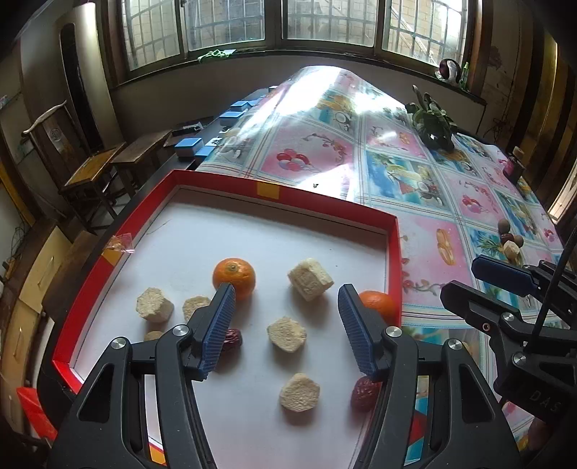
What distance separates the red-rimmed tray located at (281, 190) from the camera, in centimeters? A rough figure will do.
about 22 centimeters
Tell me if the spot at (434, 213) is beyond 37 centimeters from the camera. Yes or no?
no
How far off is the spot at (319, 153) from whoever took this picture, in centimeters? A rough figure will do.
about 31 centimeters
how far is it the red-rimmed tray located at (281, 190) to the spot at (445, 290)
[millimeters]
about 174 millimeters
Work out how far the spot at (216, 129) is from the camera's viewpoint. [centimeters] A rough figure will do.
about 37 centimeters
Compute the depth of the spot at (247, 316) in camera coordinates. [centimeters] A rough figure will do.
about 16 centimeters
